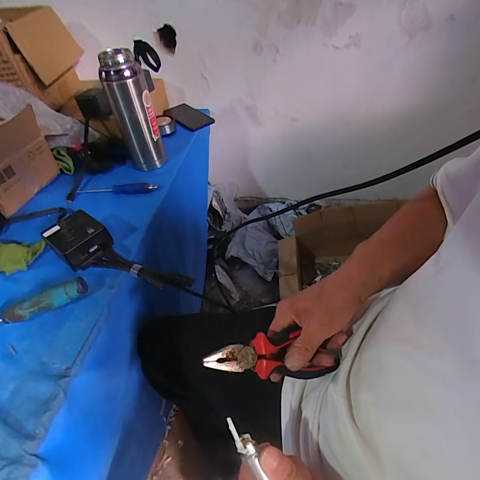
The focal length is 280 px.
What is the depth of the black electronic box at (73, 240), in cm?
46.5
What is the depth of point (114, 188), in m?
0.574
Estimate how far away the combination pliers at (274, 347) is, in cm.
30.4
